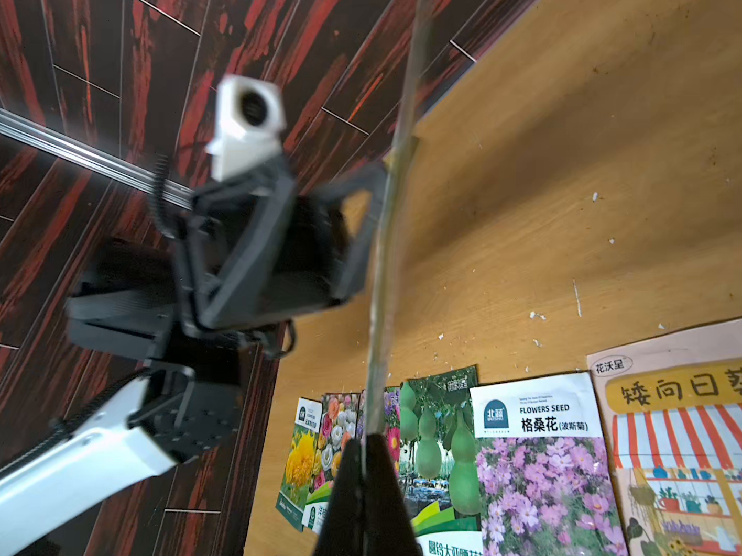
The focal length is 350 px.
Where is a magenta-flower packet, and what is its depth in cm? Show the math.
Position in the image: (548, 518)
Opposite edges: (480, 484), (609, 472)
Size in the image = √((609 − 480)² + (484 − 472)²) = 130 px
Actual size ≈ 10.3 cm
Distance = focal length × actual size ÷ size in the image = 350 × 10.3 ÷ 130 = 27.7 cm
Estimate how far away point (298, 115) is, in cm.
69.2
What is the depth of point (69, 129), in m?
0.789
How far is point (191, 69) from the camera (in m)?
0.623
